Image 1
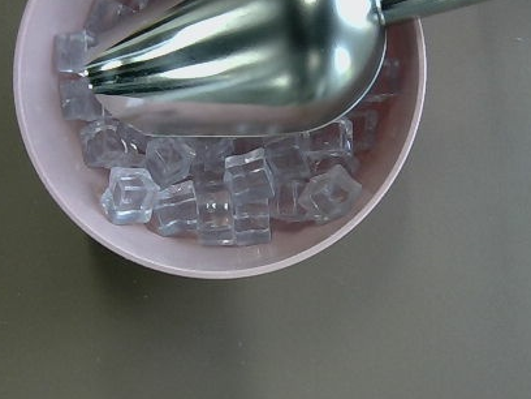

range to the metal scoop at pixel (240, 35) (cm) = 28.3
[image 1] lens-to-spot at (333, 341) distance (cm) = 37.6
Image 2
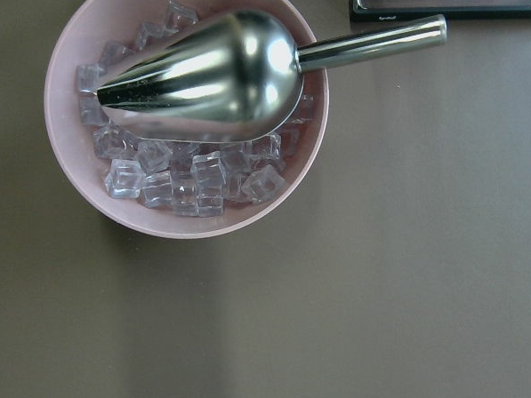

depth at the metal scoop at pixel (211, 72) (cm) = 27.9
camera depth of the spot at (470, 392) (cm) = 37.5
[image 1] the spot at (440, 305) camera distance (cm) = 37.5
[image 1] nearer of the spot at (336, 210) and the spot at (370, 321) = spot at (336, 210)
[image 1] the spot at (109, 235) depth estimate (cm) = 29.9
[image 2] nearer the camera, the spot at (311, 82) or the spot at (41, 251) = spot at (311, 82)
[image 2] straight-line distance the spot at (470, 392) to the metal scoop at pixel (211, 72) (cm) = 36.0
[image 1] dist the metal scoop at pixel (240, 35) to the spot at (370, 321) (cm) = 19.5
